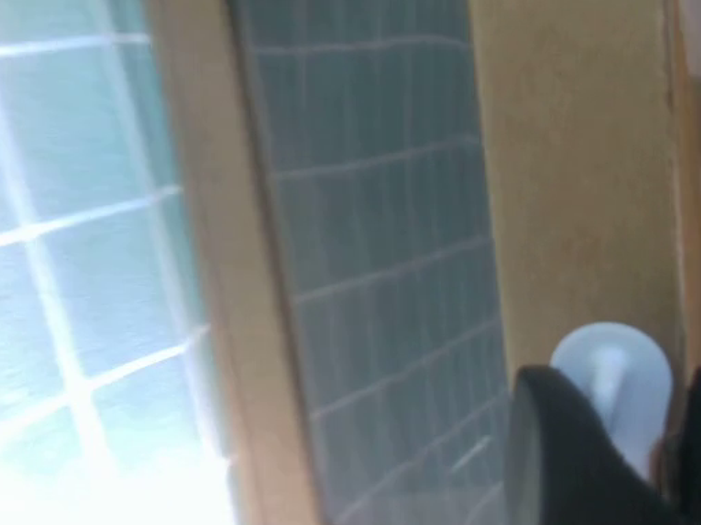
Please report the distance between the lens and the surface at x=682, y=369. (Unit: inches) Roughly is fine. 4 inches.
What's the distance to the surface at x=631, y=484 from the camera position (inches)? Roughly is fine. 3 inches.
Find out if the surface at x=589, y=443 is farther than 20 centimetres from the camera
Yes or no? No.
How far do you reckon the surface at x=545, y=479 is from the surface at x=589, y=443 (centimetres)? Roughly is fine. 1 centimetre.
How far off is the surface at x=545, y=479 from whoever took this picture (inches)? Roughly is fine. 3 inches.
